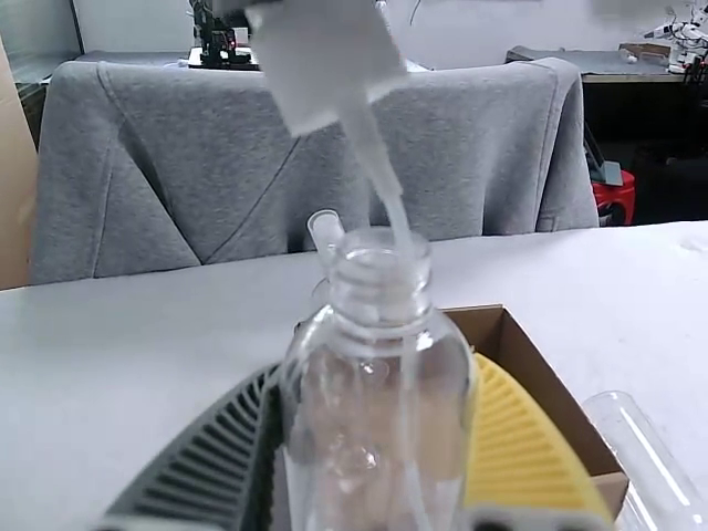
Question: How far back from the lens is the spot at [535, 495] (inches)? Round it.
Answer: About 3in

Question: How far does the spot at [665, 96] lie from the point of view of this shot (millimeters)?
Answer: About 1771mm

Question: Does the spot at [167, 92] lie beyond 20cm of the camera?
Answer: Yep

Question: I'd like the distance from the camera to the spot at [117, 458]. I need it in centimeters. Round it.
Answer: About 31cm

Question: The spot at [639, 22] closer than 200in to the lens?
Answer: Yep

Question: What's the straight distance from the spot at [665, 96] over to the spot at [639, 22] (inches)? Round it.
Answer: About 27in

